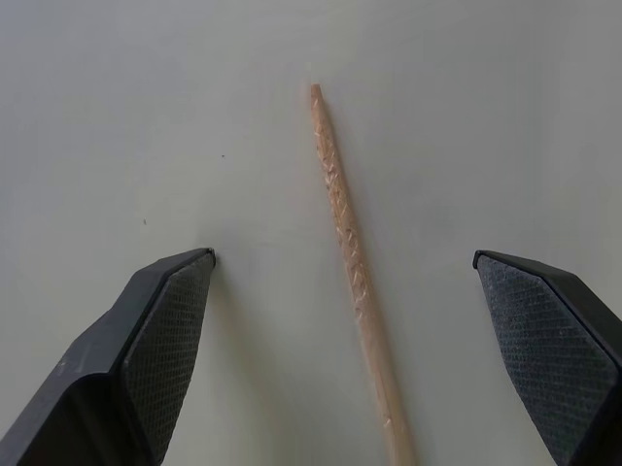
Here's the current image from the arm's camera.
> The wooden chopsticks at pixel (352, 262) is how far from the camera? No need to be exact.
Approx. 4 inches
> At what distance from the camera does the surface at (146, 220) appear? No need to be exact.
Approx. 4 inches
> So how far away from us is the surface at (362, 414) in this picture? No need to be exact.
Approx. 4 inches
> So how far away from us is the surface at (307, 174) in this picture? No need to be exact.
Approx. 4 inches
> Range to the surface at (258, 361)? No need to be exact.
Approx. 4 inches
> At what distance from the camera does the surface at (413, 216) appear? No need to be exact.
Approx. 4 inches
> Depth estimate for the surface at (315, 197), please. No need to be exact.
Approx. 4 inches
